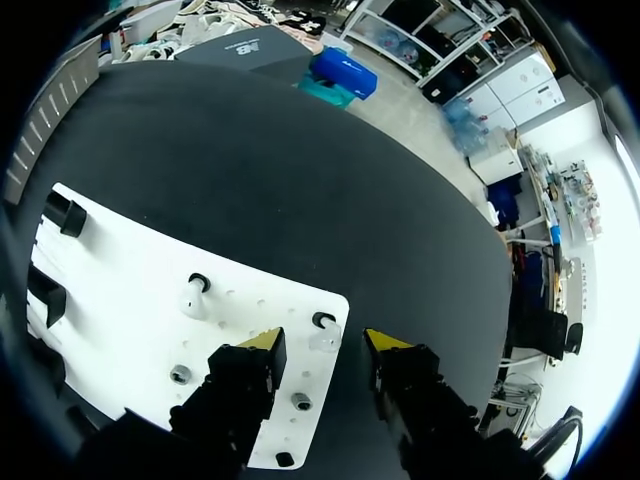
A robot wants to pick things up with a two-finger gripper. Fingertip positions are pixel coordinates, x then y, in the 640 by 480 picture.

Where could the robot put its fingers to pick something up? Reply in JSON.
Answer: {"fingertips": [[158, 358], [203, 391]]}

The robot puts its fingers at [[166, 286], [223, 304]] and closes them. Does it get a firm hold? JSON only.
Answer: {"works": true}

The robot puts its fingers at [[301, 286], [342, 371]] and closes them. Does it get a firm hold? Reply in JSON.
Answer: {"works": true}

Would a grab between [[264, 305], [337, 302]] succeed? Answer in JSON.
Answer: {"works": false, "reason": "slips"}

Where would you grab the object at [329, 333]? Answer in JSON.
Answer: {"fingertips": [[299, 331], [349, 333]]}

